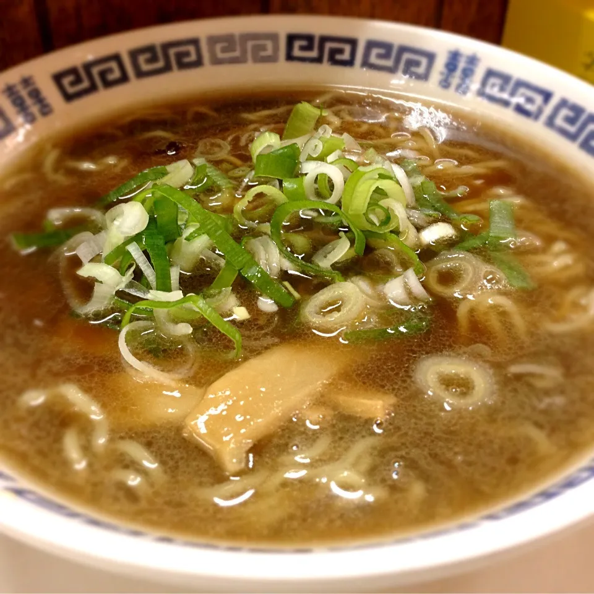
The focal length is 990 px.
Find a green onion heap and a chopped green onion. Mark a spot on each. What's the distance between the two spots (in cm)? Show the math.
Green onion heap: at (272, 239), depth ~ 26.9 cm
Chopped green onion: at (231, 247), depth ~ 25.9 cm
Offset across the image ~ 1.1 cm
Depth offset = 26.9 - 25.9 = 1.0 cm
Straight-line distance = sqrt(offset across the image**2 + depth offset**2) = sqrt(1.1**2 + 1.0**2) = 1.5 cm
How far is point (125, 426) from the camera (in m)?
0.23
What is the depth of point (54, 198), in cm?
29.9
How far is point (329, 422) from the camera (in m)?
0.24
